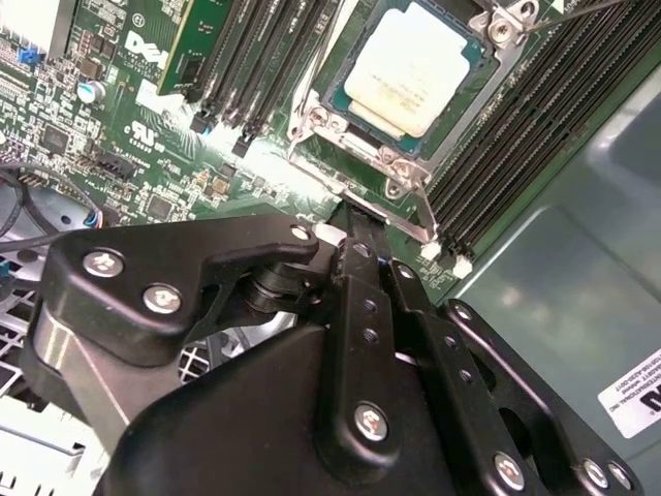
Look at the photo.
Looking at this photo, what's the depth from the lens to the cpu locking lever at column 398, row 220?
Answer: 20.9 cm
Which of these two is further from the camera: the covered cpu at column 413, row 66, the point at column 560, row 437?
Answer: The covered cpu at column 413, row 66
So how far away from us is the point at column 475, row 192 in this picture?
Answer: 20.5 cm
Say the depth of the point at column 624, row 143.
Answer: 17.7 cm
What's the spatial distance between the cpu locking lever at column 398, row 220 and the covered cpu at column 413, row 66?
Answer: 7.3 cm
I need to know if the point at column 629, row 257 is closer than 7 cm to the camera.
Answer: No
